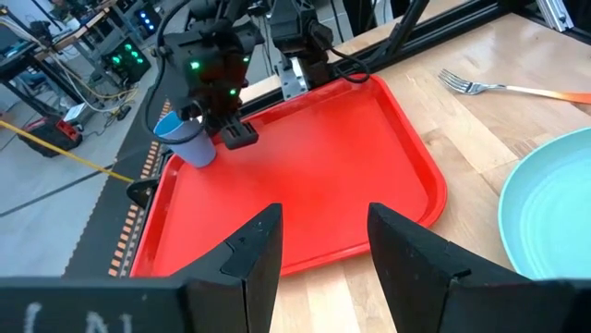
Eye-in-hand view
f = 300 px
The front-to-back separation from pixel 408,149 back to pixel 174,163 is 20.8 cm.
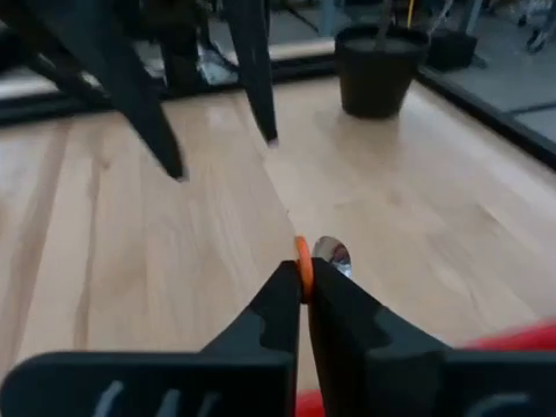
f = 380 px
The front-to-back separation from pixel 52,226 back to pixel 251,152 is 9.7 cm.
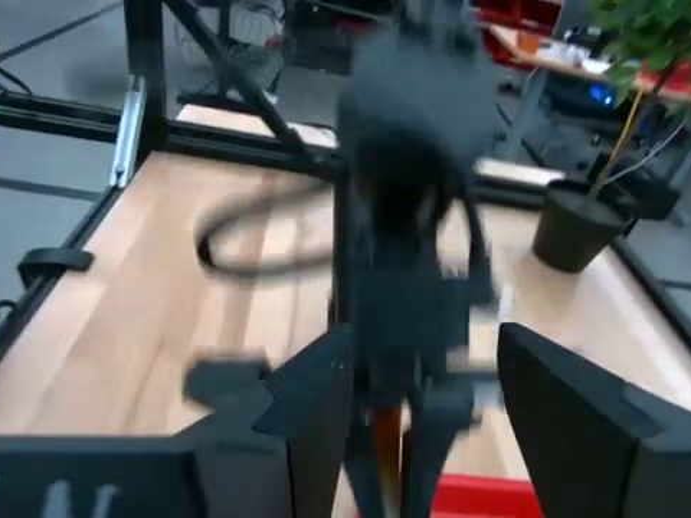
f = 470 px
The front-to-back separation from pixel 383,233 back to pixel 223,199 is 40.7 cm.
